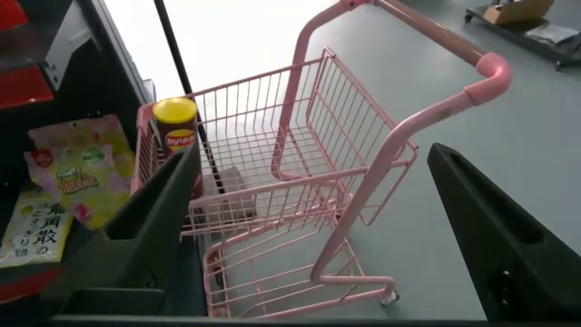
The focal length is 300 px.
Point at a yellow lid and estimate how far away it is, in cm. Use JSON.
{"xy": [174, 109], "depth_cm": 48.9}
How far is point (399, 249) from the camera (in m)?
1.245
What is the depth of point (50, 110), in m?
0.656
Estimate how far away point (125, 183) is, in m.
0.648
